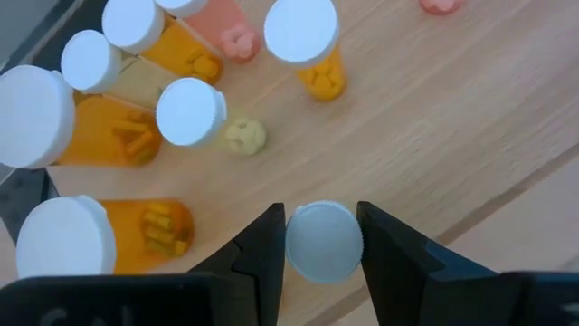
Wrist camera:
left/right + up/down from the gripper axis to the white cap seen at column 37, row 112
left by 118 mm, up by 34 mm

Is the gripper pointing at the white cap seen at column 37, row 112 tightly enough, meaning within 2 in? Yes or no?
no

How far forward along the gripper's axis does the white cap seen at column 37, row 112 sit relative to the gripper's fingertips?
26 mm

